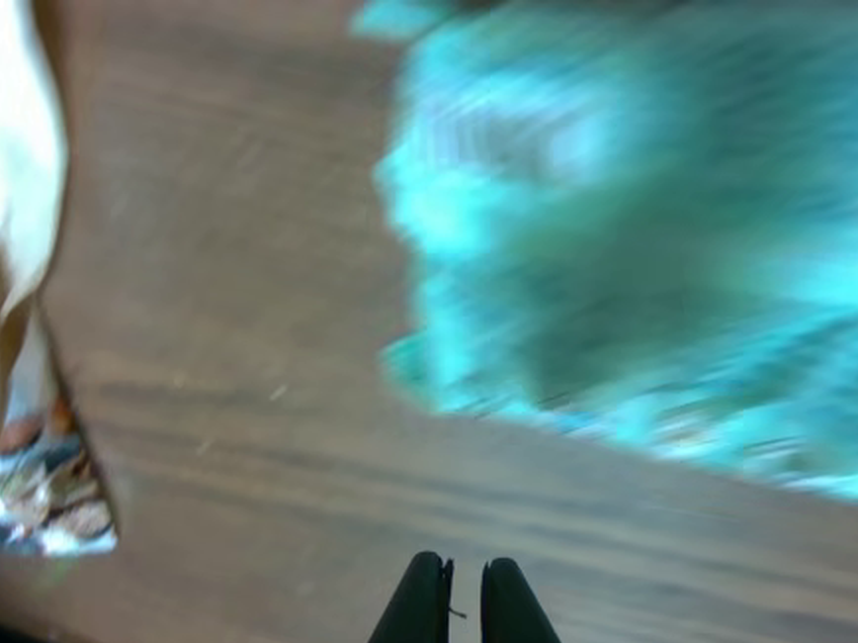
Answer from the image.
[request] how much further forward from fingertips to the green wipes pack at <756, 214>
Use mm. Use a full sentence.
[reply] The forward distance from the fingertips along the gripper's pointing direction to the green wipes pack at <756, 214> is 34 mm.
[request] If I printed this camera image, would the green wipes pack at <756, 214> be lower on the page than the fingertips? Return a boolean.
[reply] False.
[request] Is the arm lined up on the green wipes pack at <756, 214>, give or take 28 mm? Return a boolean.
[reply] False
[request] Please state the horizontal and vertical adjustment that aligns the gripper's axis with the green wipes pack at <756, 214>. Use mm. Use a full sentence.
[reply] It's 45 mm right and 48 mm up in the gripper's frame.
